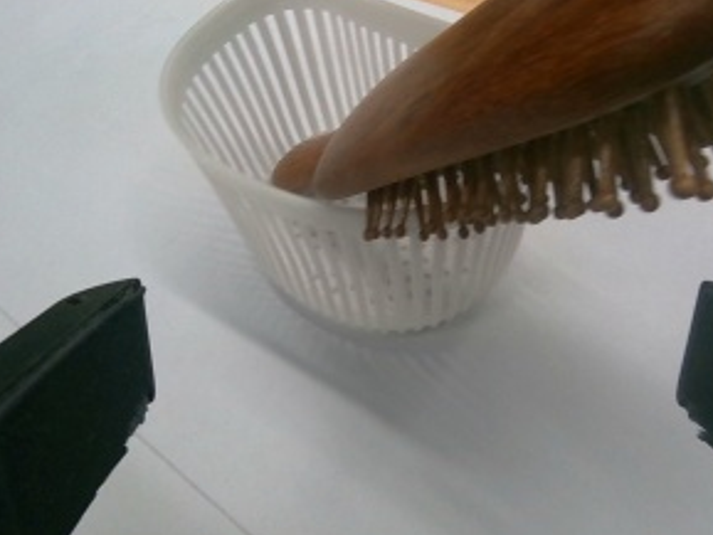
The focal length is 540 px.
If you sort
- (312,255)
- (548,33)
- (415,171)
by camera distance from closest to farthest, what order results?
(548,33) < (415,171) < (312,255)

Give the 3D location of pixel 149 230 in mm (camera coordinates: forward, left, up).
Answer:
(280, 107, 19)

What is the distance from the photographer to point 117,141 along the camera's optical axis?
31.9 cm

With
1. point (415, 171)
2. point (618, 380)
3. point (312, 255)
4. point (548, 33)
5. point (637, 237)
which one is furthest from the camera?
point (637, 237)

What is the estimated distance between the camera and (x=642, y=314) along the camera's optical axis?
219 mm

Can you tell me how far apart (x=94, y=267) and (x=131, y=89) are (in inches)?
5.27

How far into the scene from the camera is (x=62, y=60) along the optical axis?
1.211ft

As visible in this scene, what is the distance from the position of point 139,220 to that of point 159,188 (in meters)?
0.022

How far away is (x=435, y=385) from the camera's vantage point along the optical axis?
0.216 meters

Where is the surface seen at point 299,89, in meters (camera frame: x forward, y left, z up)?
(0.249, 0.026, 0.082)

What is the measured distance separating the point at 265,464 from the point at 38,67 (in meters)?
0.324

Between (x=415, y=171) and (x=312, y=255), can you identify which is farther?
(x=312, y=255)

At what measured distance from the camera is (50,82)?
35.8cm

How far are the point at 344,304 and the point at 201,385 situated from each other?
2.94 inches

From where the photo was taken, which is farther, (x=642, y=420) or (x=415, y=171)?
(x=642, y=420)

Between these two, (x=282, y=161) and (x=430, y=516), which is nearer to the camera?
(x=430, y=516)

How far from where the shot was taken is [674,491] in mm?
184

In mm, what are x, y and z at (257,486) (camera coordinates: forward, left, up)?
(205, 38, -84)

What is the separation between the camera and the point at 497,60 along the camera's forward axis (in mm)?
80

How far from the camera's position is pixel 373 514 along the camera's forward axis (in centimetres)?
19.4

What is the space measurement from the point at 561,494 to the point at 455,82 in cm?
16.0

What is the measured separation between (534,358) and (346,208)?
0.113 meters

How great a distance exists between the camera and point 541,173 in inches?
3.44
